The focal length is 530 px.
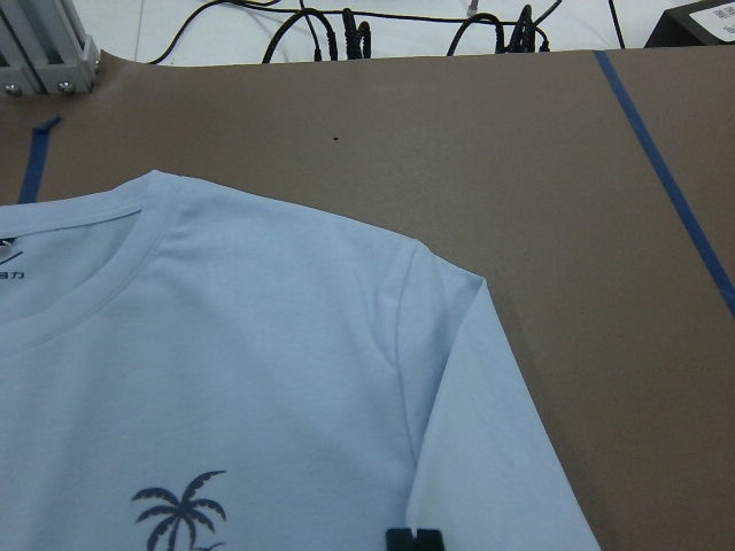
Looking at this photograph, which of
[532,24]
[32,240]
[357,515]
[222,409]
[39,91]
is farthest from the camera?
[532,24]

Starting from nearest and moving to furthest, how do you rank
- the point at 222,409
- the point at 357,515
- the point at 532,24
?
the point at 357,515 < the point at 222,409 < the point at 532,24

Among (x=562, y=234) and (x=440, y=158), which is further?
(x=440, y=158)

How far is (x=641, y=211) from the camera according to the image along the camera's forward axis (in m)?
0.338

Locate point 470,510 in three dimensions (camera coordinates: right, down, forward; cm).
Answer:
(4.2, 9.8, 22.0)

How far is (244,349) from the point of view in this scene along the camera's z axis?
0.273m

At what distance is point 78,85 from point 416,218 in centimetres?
23.8

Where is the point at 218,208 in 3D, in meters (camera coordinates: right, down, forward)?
(-0.090, -0.039, 0.318)

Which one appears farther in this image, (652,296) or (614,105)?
(614,105)

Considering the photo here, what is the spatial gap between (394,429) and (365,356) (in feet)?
0.131

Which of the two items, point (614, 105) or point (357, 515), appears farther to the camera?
point (614, 105)

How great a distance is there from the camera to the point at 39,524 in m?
0.226

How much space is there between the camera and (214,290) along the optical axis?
28.9 centimetres

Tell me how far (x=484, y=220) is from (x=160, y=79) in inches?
9.61

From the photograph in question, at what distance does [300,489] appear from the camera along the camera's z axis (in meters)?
0.240

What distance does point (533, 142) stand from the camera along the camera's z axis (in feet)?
1.195

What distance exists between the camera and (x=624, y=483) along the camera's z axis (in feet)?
0.821

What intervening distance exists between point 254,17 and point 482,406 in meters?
0.515

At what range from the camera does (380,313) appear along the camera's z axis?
28.8cm

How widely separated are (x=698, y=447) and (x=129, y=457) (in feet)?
0.897

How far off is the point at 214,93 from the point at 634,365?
0.315 metres

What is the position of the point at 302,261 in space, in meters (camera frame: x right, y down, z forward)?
(-0.038, -0.007, 0.303)

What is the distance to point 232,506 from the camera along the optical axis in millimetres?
235
